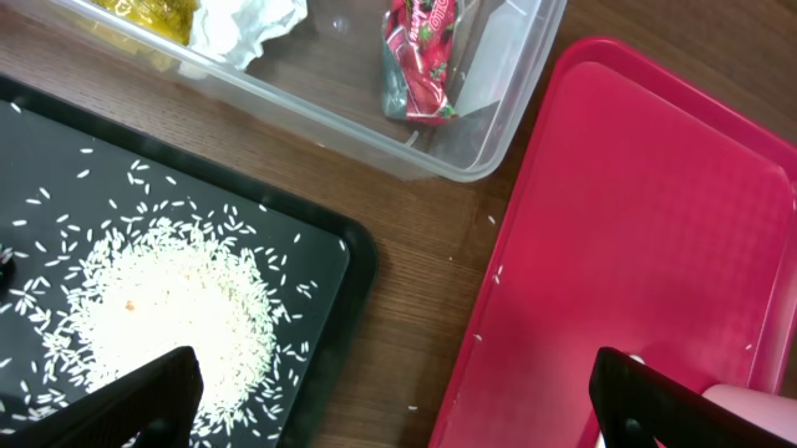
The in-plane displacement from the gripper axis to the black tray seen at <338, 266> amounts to 3.9 cm left and 6.7 cm down.
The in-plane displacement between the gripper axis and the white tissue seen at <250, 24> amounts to 8.1 cm left and 7.5 cm up.
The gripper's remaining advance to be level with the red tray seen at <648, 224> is 22.5 cm.
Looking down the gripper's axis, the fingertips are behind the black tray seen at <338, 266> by 15.2 cm.
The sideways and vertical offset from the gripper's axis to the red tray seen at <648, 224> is 20.4 cm right and 7.2 cm down.
